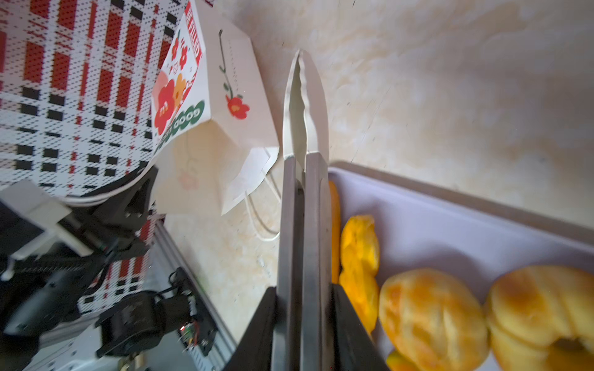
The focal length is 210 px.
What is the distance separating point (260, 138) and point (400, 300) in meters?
0.236

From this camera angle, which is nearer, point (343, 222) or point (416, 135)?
point (416, 135)

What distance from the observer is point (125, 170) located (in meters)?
0.565

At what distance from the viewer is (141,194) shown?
27.8 cm

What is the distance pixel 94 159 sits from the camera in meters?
0.513

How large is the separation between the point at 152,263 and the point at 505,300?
0.807 meters

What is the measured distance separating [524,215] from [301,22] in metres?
0.360

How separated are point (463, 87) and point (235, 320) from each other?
18.08 inches

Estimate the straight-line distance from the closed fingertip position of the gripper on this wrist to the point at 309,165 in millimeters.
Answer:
58

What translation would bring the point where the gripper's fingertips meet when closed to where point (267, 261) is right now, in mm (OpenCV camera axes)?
(-53, 73, 245)

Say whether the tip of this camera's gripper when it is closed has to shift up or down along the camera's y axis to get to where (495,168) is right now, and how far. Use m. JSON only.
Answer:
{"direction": "up", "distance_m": 0.061}

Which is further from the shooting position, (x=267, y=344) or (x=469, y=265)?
(x=469, y=265)

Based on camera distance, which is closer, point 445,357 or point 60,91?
point 445,357

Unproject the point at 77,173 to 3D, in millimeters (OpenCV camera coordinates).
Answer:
(-537, -17, 498)

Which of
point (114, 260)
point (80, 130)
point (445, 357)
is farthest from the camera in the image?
point (80, 130)

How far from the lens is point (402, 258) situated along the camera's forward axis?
8.45 inches

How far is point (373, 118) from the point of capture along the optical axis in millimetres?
247

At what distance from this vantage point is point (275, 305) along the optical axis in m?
0.079

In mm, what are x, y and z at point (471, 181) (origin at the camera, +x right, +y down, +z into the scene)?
(154, 0, 186)

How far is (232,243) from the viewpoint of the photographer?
402 mm

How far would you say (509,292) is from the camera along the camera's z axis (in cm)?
14.7

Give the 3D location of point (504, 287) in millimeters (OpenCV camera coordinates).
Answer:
(150, 73, 153)

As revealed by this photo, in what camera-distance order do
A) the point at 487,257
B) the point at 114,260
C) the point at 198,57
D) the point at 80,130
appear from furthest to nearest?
the point at 80,130, the point at 198,57, the point at 114,260, the point at 487,257

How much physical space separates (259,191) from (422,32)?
29.8 centimetres

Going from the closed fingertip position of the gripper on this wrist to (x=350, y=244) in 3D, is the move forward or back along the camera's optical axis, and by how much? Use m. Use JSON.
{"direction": "forward", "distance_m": 0.124}

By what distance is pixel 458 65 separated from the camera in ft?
0.653

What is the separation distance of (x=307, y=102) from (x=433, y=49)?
19.1cm
